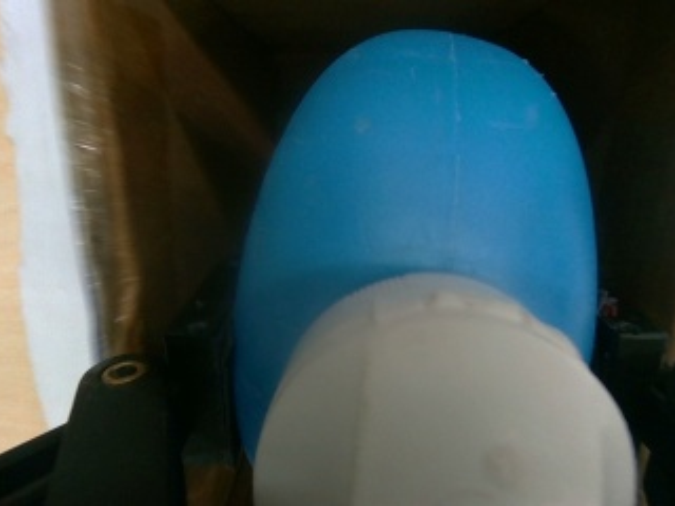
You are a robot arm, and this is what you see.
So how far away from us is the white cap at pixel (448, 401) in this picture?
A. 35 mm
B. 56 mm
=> B
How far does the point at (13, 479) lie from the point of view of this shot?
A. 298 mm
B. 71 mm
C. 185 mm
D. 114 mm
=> B
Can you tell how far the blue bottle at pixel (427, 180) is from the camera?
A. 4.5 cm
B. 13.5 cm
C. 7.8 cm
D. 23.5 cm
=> C
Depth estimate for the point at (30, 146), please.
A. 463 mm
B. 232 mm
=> B
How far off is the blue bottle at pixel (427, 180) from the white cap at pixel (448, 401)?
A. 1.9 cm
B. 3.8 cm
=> B
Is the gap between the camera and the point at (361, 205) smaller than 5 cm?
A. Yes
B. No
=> B
